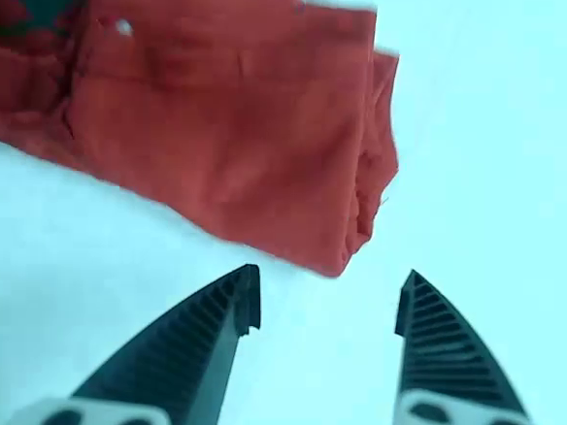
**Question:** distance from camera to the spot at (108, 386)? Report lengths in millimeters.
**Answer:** Approximately 82 mm.

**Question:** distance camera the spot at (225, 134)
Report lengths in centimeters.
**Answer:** Approximately 17.0 cm.

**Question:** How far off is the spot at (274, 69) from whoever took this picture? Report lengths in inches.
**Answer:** Approximately 6.5 in.

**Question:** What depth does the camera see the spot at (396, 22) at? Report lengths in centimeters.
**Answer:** Approximately 20.8 cm.

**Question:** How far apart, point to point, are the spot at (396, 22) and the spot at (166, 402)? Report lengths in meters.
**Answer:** Approximately 0.193 m.

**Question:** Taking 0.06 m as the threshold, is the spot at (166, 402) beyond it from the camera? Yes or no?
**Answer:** Yes.

